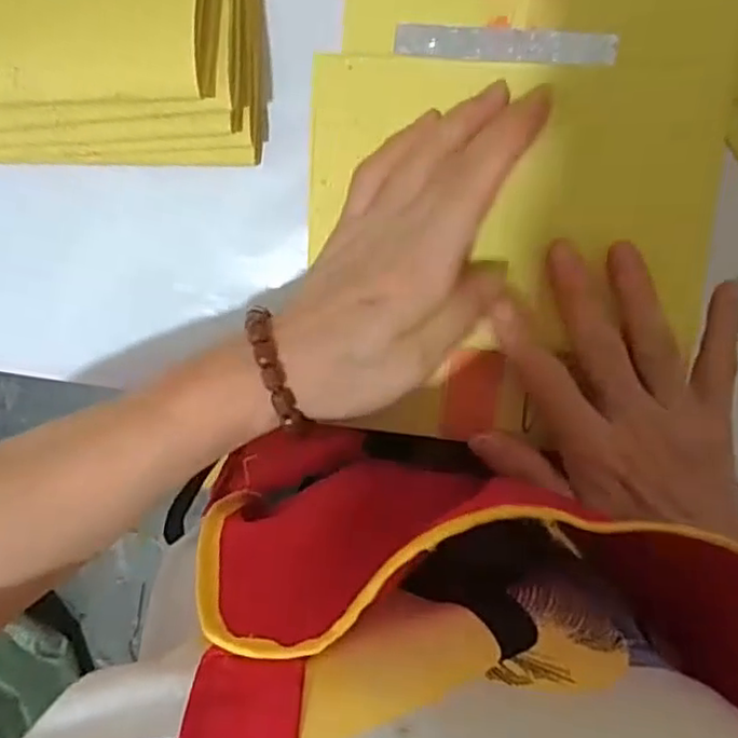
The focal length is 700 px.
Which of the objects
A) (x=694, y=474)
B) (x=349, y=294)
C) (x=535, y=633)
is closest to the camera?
(x=535, y=633)

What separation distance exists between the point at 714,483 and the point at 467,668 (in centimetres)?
16.4

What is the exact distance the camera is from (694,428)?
28.9 centimetres

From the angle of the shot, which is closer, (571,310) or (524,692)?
(524,692)

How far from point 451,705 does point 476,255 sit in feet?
0.598

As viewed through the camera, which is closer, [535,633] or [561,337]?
[535,633]

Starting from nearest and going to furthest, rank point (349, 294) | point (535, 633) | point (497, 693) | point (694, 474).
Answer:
point (497, 693)
point (535, 633)
point (349, 294)
point (694, 474)

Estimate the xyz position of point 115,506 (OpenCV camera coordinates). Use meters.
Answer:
(-0.103, 0.056, 0.287)

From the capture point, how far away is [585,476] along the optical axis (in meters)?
0.286

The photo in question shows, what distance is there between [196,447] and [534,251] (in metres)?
0.158

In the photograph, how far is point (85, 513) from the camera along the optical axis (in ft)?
0.941

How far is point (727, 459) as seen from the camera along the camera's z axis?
29.5 centimetres

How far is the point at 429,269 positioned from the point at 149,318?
28.3cm

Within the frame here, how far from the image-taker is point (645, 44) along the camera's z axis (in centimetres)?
27.7

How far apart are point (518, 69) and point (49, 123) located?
22.5 centimetres

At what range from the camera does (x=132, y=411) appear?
0.274 meters

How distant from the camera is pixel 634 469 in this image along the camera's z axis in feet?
0.938

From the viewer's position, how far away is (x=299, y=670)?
0.552ft

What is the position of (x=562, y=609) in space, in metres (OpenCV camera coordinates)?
(0.055, 0.068, 0.206)

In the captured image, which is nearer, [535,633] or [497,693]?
[497,693]

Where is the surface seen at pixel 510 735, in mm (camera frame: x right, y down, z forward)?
(32, 81, 161)

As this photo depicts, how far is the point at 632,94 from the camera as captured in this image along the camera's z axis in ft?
0.925
